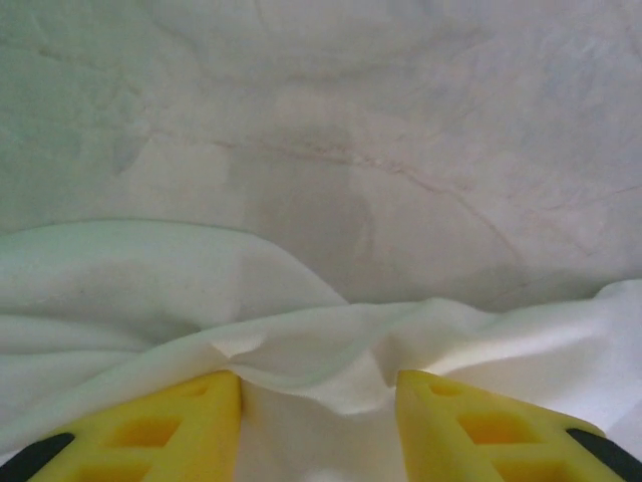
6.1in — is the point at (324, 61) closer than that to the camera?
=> yes
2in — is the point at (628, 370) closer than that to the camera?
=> no
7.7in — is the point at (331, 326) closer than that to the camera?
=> yes
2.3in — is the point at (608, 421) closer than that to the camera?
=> no
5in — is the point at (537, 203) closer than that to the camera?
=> yes
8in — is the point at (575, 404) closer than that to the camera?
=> yes
